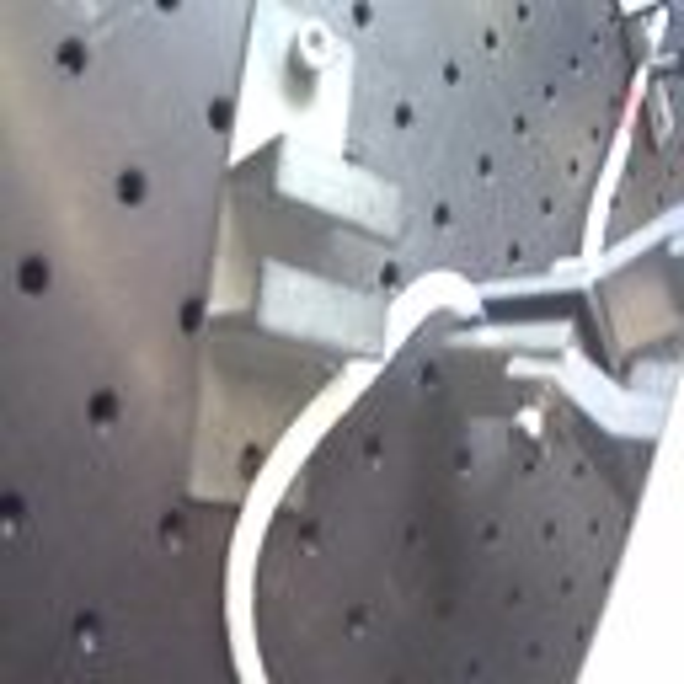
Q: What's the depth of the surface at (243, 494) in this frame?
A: 4.7 inches.
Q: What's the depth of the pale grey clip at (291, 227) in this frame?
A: 5.0 inches.
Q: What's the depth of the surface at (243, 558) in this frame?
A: 4.6 inches.
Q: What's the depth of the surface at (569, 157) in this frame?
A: 7.8 inches.
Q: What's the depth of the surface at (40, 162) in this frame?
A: 3.8 inches.
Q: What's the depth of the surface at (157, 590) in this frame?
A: 4.4 inches.
